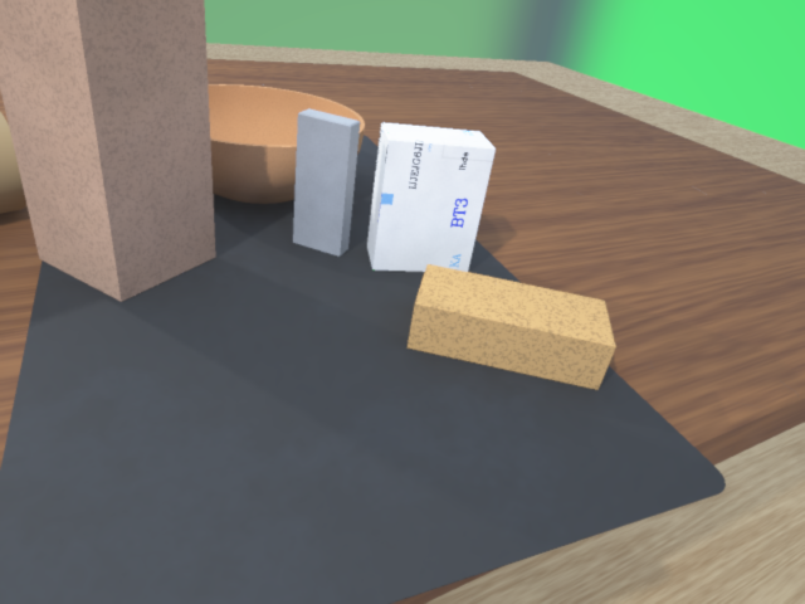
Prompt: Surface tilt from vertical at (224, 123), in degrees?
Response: 32°

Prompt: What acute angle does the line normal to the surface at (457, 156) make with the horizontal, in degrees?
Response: 0°

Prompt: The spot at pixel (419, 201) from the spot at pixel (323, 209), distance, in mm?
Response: 57 millimetres

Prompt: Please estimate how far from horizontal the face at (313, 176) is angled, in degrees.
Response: 90°

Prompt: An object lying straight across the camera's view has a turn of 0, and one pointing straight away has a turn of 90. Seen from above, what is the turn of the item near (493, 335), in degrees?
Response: 10°

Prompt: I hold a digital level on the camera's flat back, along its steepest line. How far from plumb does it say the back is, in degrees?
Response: 32°

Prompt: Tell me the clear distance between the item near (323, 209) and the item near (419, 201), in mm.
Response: 12 millimetres

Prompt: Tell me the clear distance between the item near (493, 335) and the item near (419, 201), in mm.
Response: 37 millimetres

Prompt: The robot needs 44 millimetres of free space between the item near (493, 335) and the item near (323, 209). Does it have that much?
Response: yep

